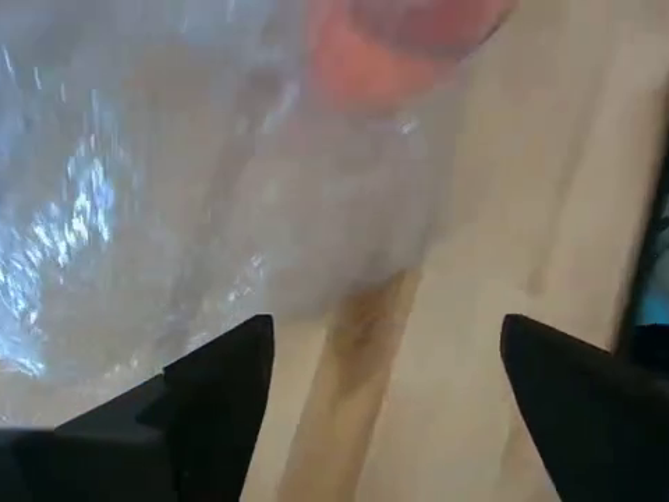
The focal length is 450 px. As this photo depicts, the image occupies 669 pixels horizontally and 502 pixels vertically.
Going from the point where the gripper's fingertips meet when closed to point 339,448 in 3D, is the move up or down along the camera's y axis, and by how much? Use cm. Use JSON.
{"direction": "down", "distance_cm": 9.4}

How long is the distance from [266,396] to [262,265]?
159mm

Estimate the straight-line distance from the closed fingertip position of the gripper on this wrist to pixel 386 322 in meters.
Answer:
0.165

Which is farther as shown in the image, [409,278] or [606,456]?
[409,278]

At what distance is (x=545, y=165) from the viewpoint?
30.1 centimetres

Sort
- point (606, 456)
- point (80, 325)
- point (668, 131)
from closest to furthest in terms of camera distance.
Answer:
point (606, 456)
point (80, 325)
point (668, 131)

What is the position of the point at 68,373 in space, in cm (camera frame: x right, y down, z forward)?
(-13.3, 6.1, 22.8)

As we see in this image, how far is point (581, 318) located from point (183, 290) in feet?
0.840

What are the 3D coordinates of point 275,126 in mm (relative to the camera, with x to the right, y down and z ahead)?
(-34, -71, 260)

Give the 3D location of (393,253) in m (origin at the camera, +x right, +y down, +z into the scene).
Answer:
(0.036, 0.001, 0.275)

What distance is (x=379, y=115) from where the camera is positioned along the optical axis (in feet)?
0.893

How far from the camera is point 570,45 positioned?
0.306 metres

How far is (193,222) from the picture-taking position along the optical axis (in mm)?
247

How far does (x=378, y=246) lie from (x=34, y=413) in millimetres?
199

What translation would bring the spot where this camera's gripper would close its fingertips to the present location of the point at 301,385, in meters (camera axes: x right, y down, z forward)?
(-0.032, 0.057, 0.148)

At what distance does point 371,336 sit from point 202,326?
0.317 ft

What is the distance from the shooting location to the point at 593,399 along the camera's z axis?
0.235ft

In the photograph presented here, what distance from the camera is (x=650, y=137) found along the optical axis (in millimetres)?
319

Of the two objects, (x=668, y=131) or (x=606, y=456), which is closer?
(x=606, y=456)

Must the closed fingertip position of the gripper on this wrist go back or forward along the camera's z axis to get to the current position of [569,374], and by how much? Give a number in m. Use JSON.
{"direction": "back", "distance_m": 0.031}

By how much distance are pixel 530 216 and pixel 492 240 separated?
3.3 cm

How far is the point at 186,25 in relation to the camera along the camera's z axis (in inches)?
9.73

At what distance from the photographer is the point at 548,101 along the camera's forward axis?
301mm

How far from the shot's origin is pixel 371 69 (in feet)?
0.887

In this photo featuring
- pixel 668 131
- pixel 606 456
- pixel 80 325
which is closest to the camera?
pixel 606 456

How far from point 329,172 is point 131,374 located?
0.504 feet

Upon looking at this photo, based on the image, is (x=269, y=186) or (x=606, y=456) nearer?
(x=606, y=456)
